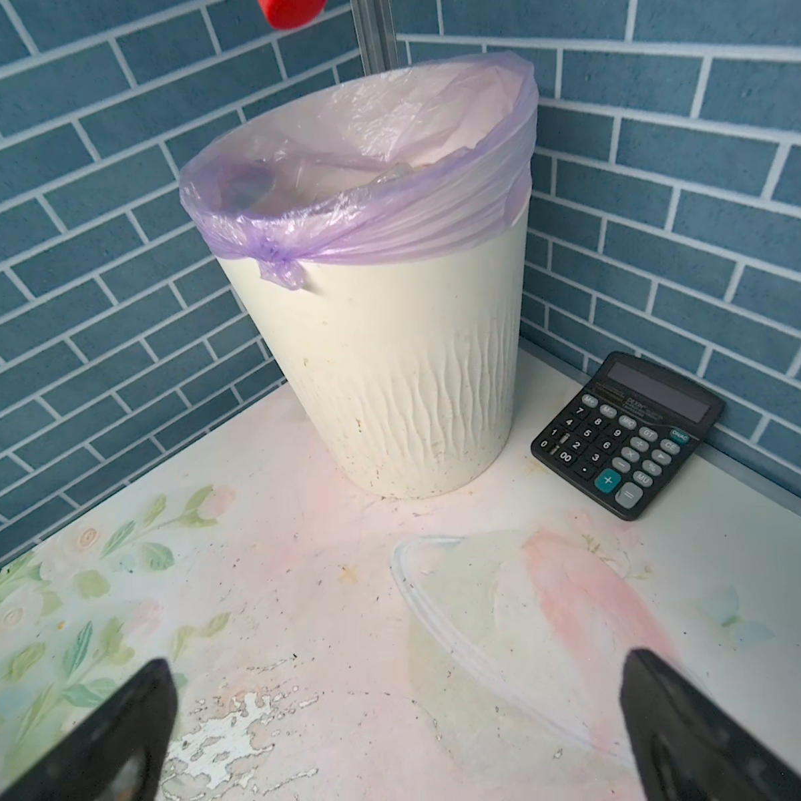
> To grab the black calculator at pixel <629, 436>, do I steer left or right?
1) right
2) left
1) right
> Sideways distance, fingertips to the bin at pixel <401, 360>? I need it in cm.
1.0 cm to the right
> Along the viewing direction, how far away is the bin at pixel <401, 360>?
1) 15.8 cm
2) 48.2 cm
3) 22.9 cm
4) 33.2 cm
4) 33.2 cm
> How far does the TCP still need to travel forward to reach the level of the black calculator at pixel <629, 436>?
1) 15.5 cm
2) 33.0 cm
3) 70.4 cm
4) 150.1 cm
2) 33.0 cm
